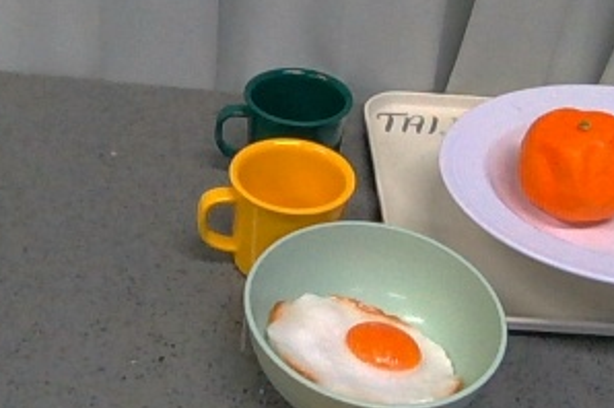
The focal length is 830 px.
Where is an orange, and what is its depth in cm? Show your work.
Location: (584, 161)
Edge pixels: (582, 112), (582, 223)
Size in the image = 223 - 112 = 111 px
True size: about 7.0 cm
Distance = focal length * true size / size in the image = 830 * 7.0 / 111 = 52.3 cm
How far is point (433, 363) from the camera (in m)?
0.437
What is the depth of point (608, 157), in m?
0.495
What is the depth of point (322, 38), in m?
0.694
